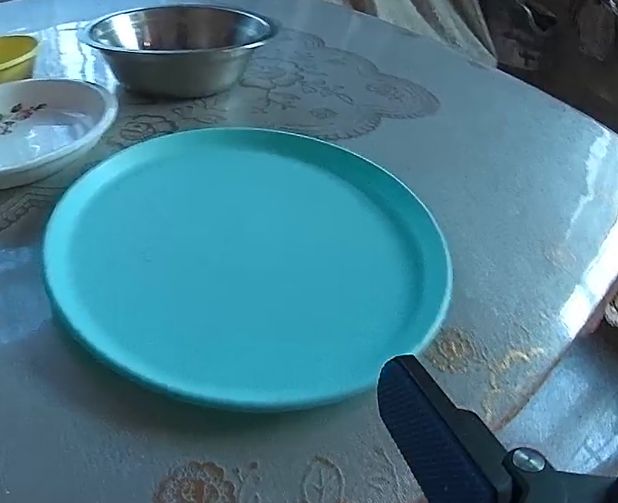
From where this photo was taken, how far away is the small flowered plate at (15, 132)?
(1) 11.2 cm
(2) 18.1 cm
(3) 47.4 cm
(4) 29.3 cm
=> 4
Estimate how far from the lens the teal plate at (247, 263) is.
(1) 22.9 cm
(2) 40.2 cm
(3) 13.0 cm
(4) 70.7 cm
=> 1
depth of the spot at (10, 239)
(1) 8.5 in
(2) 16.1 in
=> 1
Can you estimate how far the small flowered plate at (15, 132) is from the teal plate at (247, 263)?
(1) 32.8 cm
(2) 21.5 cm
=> 2
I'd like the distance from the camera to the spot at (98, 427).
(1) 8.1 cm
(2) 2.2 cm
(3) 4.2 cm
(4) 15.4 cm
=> 4
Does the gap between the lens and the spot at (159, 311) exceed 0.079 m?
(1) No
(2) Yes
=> 2
